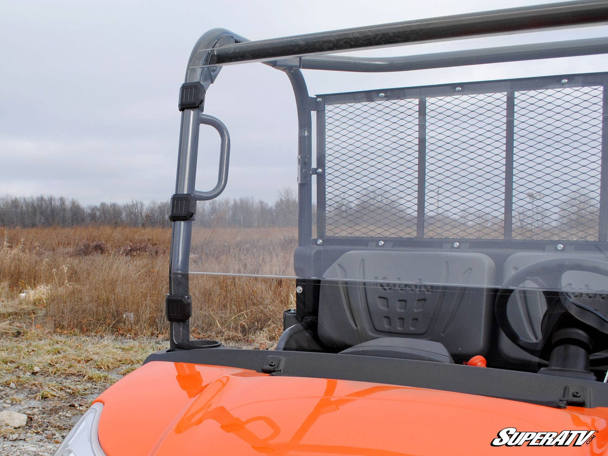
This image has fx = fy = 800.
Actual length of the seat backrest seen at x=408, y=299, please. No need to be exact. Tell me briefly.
around 0.5 m
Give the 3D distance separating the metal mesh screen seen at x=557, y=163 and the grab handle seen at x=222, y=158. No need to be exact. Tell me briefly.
~1.0 m
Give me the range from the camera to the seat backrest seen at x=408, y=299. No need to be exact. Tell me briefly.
Close to 2.3 m.
